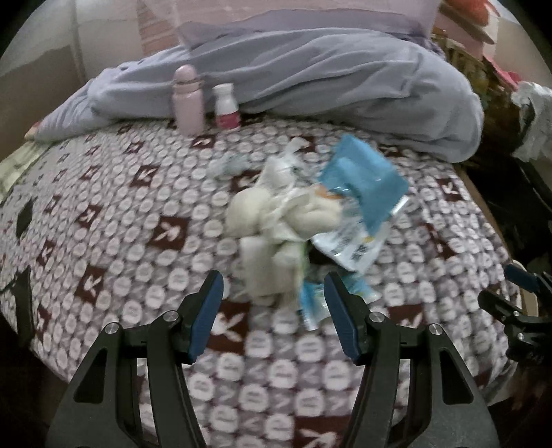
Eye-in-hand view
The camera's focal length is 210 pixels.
**How far is the red label located at (229, 120) from where the picture was taken? Measure in cm. Leave out the unit.**
40.2

**Okay, how far behind the patterned bedspread located at (121, 241) does the rumpled lilac duvet located at (327, 78) sit? Measure in cm. Leave out the unit.**
6.7

**Of the point at (255, 263) and the pink bottle located at (188, 100), which has the smaller depth?**
point at (255, 263)

**The torn blue wrapper located at (362, 178) — depth? Measure in cm. Leave out the unit.**
22.0

**Does the camera see the white-and-blue pouch located at (347, 244) from a shorter distance than the point at (170, 159)? Yes or no?**
Yes

**Which is further off, the point at (131, 343) or the point at (394, 163)?**
point at (394, 163)

